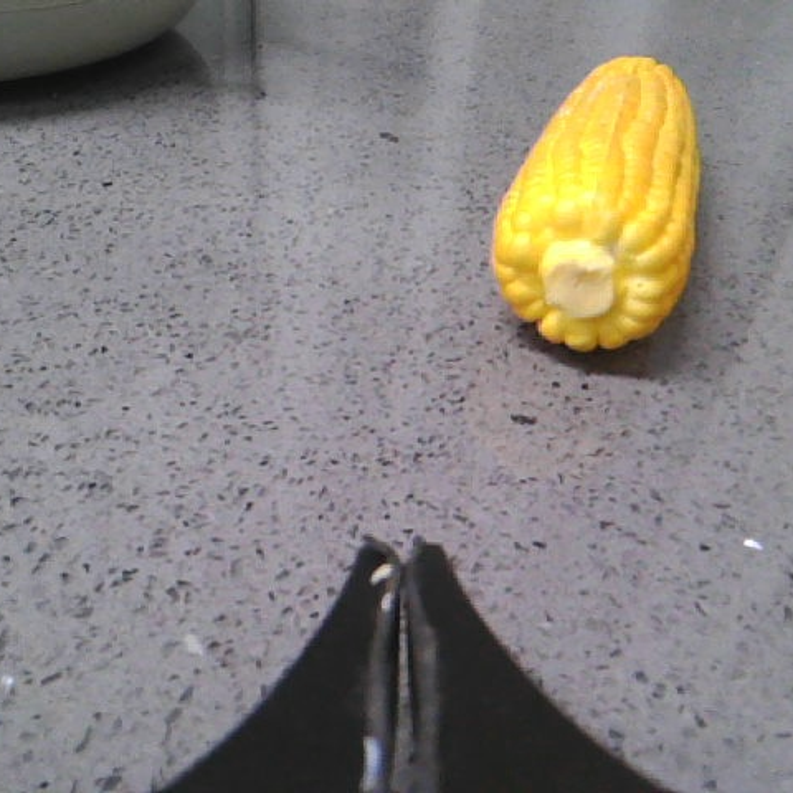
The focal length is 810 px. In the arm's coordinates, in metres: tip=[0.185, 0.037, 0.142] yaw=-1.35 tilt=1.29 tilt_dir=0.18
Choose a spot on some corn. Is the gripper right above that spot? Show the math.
Corn: pixel (605, 197)
Spot straight below the gripper: (392, 717)
Offset right in the picture ≈ 0.048 m
Offset up in the picture ≈ 0.103 m
Picture right, in the arm's axes = (cos(yaw), sin(yaw)) = (cos(-1.35), sin(-1.35)) = (0.219, -0.976)
Picture up, in the arm's axes = (-sin(yaw), cos(yaw)) = (0.976, 0.219)
Move = offset right × picture right + offset up × picture up = 0.048 × (0.219, -0.976) + 0.103 × (0.976, 0.219) = (0.111, -0.024) m
New position = tip + move = (0.185, 0.037) + (0.111, -0.024) = (0.296, 0.013) m
Distance to move = √(0.111² + (-0.024)²) = 0.114 m
Lined up (within 0.02 m)? 0.114 ≥ 0.02, so no
